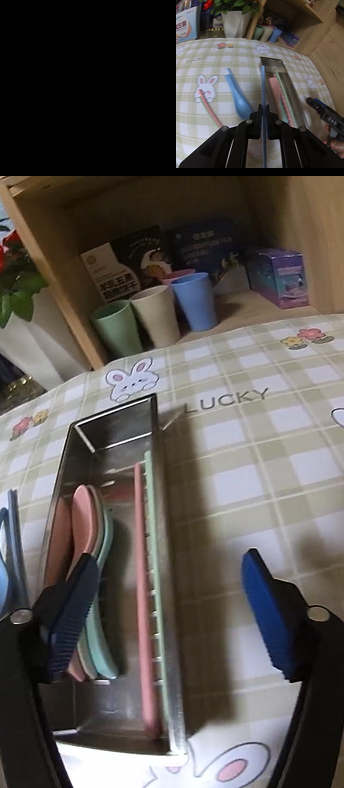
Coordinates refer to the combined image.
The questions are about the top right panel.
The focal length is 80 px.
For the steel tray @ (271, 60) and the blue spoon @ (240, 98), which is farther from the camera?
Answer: The steel tray.
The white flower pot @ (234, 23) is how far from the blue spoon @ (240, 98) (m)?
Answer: 0.363 metres.
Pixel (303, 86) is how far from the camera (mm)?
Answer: 331 millimetres.
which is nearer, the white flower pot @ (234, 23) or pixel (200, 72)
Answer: Pixel (200, 72).
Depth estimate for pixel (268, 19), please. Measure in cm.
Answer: 46.0 centimetres.
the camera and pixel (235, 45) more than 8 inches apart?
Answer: Yes.
